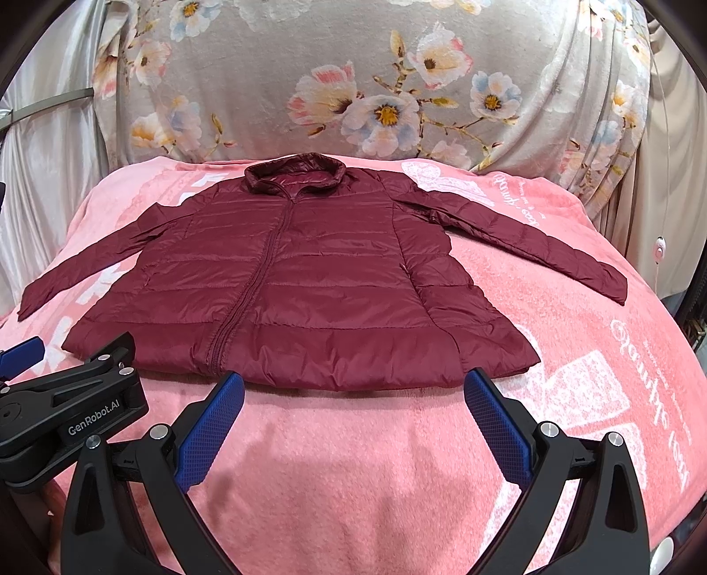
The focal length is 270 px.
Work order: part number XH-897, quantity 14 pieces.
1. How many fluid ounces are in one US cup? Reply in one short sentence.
One US cup is 8 US fluid ounces.
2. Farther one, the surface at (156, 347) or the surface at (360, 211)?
the surface at (360, 211)
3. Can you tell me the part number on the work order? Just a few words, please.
Part number XH-897.
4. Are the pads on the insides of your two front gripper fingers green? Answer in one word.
Blue.
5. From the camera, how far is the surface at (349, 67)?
49.5 centimeters
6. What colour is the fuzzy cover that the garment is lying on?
The fuzzy cover under the garment is pink.
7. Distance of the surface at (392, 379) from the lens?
18.9 centimeters
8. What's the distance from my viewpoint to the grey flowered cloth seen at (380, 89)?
54.8 centimeters
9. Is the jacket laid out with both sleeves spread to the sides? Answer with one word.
Yes.
